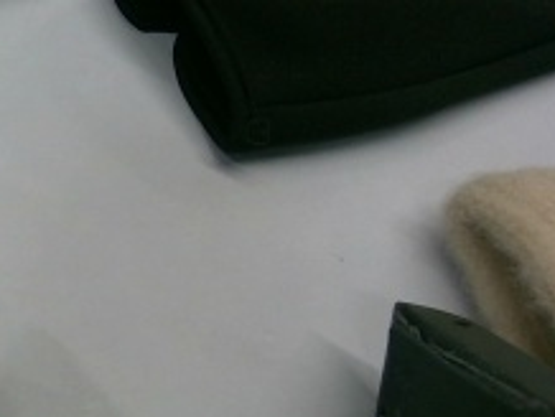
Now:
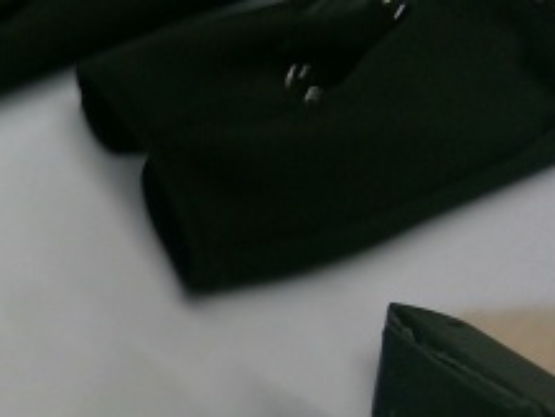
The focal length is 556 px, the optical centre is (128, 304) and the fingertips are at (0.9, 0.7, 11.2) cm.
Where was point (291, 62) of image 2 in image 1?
out of view
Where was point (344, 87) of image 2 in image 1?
out of view
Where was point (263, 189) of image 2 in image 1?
[308, 48]
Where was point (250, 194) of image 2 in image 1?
[295, 53]
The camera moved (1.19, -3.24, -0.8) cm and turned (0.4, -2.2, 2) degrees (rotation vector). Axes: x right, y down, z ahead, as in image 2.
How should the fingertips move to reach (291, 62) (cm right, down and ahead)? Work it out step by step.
Same point in image 1: out of view, so can't triangulate
Depth ≈ 16.2 cm
Right of the camera = (x - centre x) * depth / focal length = (291 - 128) * 16.2 / 556 = 4.7 cm
Down from the camera = (y - centre y) * depth / focal length = (62 - 304) * 16.2 / 556 = -7.1 cm
Offset = (right, down, depth) - fingertips = (4.7, -7.1, 16.2) - (0.9, 0.7, 11.2) = (3.8, -7.8, 5.0) cm
If I closed now, would that point be between the fingertips? no
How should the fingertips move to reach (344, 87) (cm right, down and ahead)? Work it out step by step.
Same point in image 1: out of view, so can't triangulate
Depth ≈ 15.1 cm
Right of the camera = (x - centre x) * depth / focal length = (344 - 128) * 15.1 / 556 = 5.9 cm
Down from the camera = (y - centre y) * depth / focal length = (87 - 304) * 15.1 / 556 = -5.9 cm
Offset = (right, down, depth) - fingertips = (5.9, -5.9, 15.1) - (0.9, 0.7, 11.2) = (5.0, -6.6, 3.9) cm
If I closed now, would that point be between the fingertips? no
